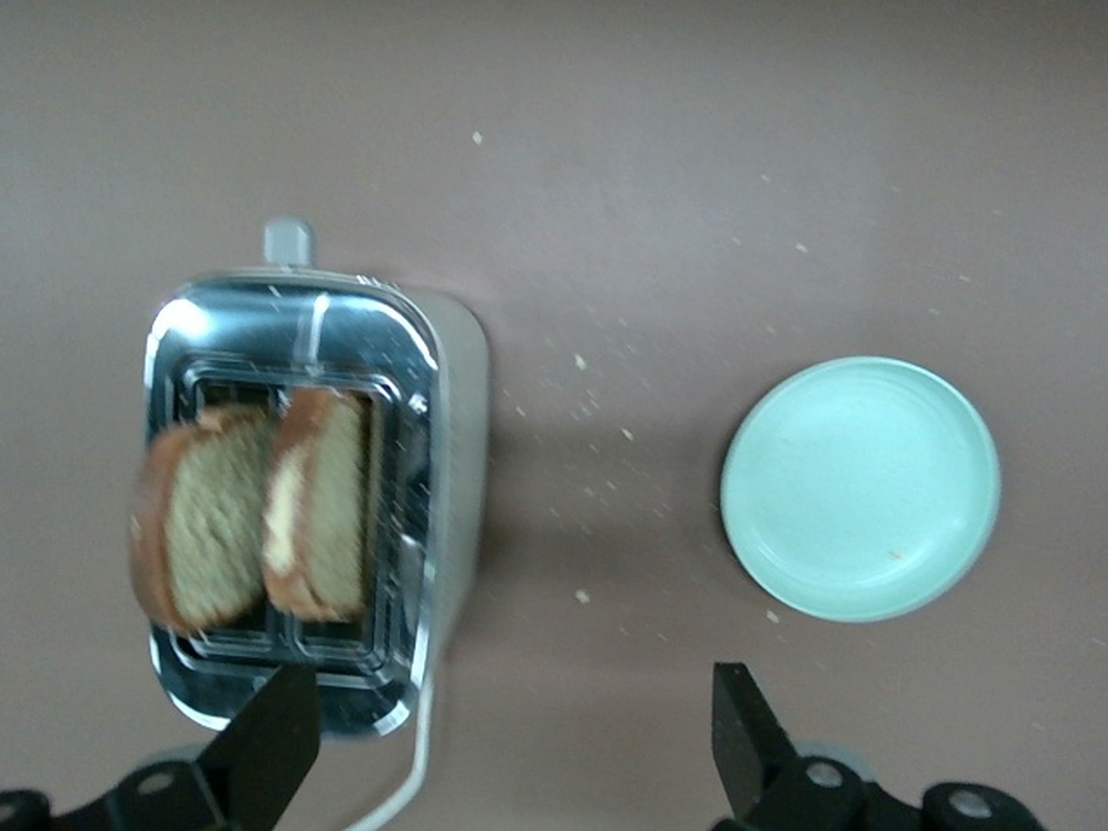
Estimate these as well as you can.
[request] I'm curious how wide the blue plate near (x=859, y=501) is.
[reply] That'd be about 19.9 cm.
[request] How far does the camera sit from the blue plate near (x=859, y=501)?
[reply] Depth: 50.8 cm.
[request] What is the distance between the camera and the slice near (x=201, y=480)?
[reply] Estimated at 31.2 cm.
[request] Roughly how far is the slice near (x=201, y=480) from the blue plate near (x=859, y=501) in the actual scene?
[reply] 44.2 cm
